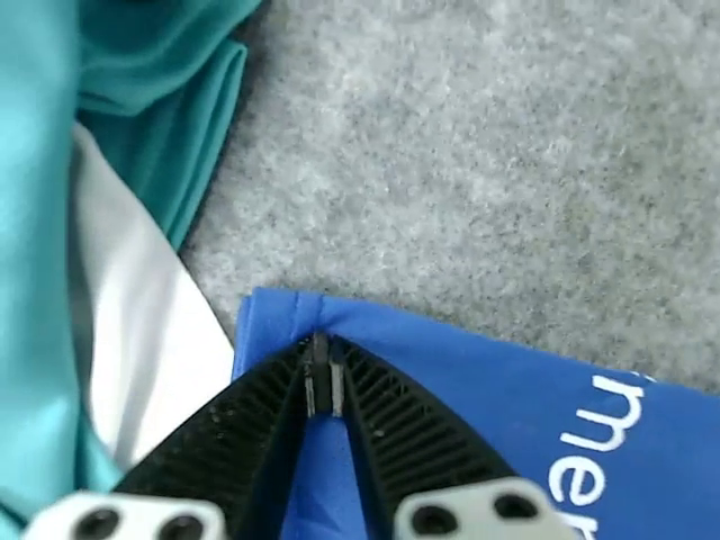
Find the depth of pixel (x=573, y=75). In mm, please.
It's roughly 124 mm from the lens.

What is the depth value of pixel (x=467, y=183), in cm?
That's 12.4 cm.

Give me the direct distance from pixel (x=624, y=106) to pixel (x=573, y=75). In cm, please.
Estimated: 1.5 cm.

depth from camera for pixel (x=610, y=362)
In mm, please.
Around 126 mm.

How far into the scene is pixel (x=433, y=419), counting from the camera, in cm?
Depth: 9.7 cm.

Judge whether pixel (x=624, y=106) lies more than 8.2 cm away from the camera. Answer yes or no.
yes

